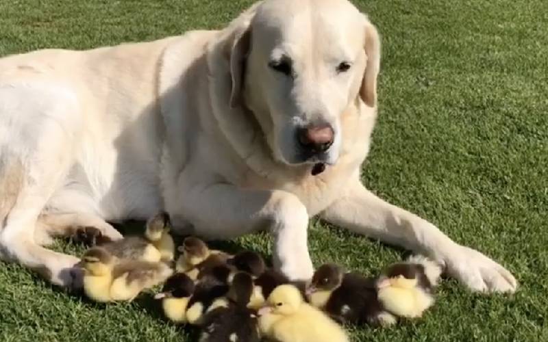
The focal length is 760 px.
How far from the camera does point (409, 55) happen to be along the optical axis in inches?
243

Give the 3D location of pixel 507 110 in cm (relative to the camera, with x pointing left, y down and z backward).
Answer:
(-147, -38, -479)

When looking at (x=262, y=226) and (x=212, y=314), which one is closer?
(x=212, y=314)

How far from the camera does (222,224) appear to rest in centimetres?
331

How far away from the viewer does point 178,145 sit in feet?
11.9

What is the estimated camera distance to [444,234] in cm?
327

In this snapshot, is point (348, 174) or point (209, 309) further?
point (348, 174)

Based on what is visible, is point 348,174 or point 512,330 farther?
point 348,174

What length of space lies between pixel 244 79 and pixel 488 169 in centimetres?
149

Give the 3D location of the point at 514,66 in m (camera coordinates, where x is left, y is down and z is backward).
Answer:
(-1.83, -0.80, -5.79)

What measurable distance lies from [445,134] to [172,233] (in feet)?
6.05

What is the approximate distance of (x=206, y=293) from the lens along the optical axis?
2.63 metres

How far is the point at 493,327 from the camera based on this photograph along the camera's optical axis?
8.58 feet

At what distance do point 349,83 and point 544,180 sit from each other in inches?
50.3

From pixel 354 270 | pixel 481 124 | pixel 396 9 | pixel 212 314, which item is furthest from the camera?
pixel 396 9

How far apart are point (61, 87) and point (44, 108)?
0.18 meters

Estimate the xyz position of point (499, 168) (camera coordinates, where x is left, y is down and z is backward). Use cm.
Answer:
(-118, -1, -399)

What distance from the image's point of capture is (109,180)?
3758 mm

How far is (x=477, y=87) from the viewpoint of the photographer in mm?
5293

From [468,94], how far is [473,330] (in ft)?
9.25

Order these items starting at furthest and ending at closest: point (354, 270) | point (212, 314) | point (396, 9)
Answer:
1. point (396, 9)
2. point (354, 270)
3. point (212, 314)

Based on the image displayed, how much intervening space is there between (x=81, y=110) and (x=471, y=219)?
1.93m

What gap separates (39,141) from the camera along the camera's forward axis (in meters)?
3.52
